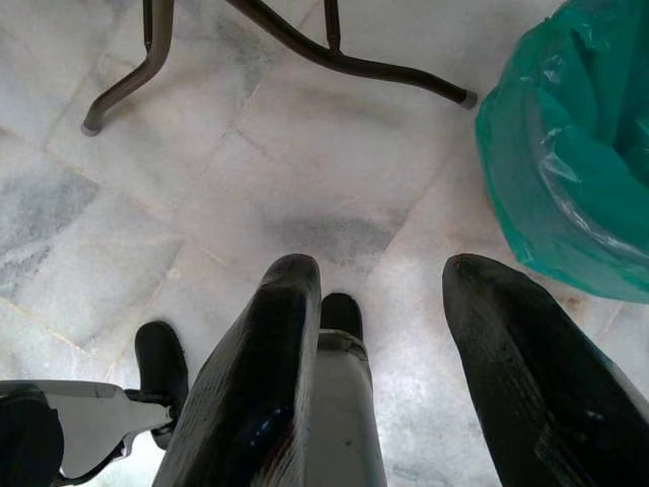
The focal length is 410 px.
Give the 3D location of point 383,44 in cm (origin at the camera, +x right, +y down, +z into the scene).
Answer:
(9.7, -31.6, 66.5)

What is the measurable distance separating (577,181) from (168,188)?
583 millimetres

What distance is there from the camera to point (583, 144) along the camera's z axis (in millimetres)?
362

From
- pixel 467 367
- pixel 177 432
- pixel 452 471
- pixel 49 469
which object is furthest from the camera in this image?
pixel 452 471

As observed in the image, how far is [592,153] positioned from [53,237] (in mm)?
782

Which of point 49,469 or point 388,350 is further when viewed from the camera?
point 388,350

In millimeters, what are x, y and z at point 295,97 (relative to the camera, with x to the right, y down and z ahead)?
(-48, -231, 675)

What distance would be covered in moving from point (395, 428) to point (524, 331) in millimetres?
617

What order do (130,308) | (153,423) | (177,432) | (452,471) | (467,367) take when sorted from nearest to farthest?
(177,432)
(467,367)
(153,423)
(452,471)
(130,308)

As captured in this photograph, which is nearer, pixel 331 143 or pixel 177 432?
pixel 177 432

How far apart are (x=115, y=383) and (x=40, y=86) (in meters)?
0.541

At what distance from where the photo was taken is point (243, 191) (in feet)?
2.193

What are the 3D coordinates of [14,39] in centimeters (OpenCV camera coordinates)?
(-56.9, -36.5, 75.0)

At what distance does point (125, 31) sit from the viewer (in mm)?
723

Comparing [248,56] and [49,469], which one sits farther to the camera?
[248,56]

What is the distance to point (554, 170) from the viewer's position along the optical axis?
0.361 meters

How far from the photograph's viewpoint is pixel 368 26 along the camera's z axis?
26.37 inches

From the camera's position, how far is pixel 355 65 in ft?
1.752

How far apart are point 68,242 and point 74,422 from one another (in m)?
0.413

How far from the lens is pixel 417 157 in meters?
0.645

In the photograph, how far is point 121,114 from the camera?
705 millimetres

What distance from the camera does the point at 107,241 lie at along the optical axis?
26.86 inches

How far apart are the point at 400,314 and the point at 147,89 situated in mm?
568
